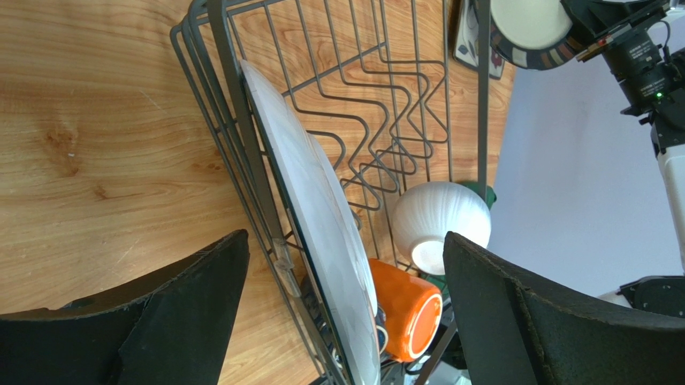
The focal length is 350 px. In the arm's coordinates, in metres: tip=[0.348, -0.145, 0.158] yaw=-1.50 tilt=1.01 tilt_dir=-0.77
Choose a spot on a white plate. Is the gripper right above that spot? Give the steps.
White plate: pixel (319, 222)
Where the gripper would land: (277, 216)
Gap right in the image ~ -0.030 m (as if seen from straight overhead; perspective puts the point's pixel right of the landing spot)
Gap up in the image ~ 0.019 m
Image right, in the arm's axes = (cos(yaw), sin(yaw)) = (cos(-1.50), sin(-1.50)) = (0.071, -0.997)
Image up, in the arm's axes = (-sin(yaw), cos(yaw)) = (0.997, 0.071)
Move = gap right * image right + gap up * image up = -0.030 * (0.071, -0.997) + 0.019 * (0.997, 0.071) = (0.017, 0.031) m
Goal = tip + move = (0.348, -0.145) + (0.017, 0.031) = (0.365, -0.114) m
Length of the move = sqrt(0.017**2 + 0.031**2) = 0.035 m
Lined up (within 0.02 m)? 0.035 >= 0.02, so no
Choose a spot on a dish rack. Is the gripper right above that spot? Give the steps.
Dish rack: pixel (353, 55)
Where the gripper would land: (277, 216)
Gap right in the image ~ 0.178 m
Gap up in the image ~ 0.101 m
Image right, in the arm's axes = (cos(yaw), sin(yaw)) = (cos(-1.50), sin(-1.50)) = (0.071, -0.997)
Image up, in the arm's axes = (-sin(yaw), cos(yaw)) = (0.997, 0.071)
Move = gap right * image right + gap up * image up = 0.178 * (0.071, -0.997) + 0.101 * (0.997, 0.071) = (0.113, -0.170) m
Goal = tip + move = (0.348, -0.145) + (0.113, -0.170) = (0.461, -0.315) m
Length of the move = sqrt(0.113**2 + (-0.170)**2) = 0.204 m
Lined up (within 0.02 m)? 0.204 >= 0.02, so no
